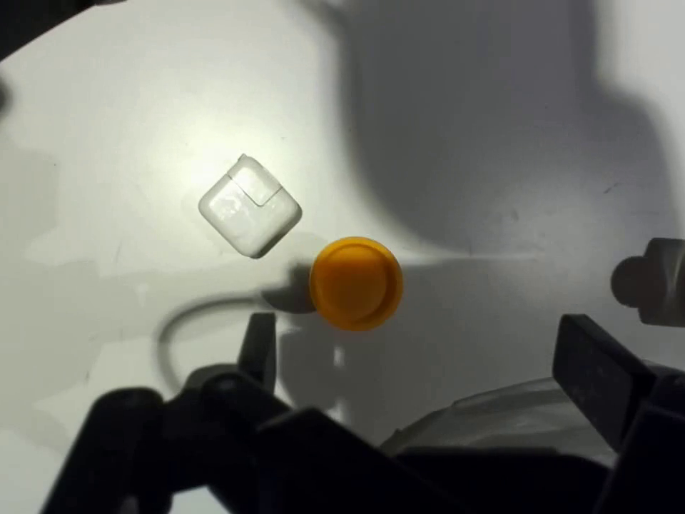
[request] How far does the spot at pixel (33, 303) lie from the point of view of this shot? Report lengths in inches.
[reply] Approx. 12.6 inches.
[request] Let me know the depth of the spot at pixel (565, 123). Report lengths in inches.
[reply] Approx. 13.3 inches.
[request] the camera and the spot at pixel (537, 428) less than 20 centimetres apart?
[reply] Nope.
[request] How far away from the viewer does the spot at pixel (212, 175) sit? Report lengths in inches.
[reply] Approx. 12.7 inches.
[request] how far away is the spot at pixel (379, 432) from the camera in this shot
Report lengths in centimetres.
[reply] Approx. 34.6 centimetres.
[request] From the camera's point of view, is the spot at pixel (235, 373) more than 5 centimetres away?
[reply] Yep.
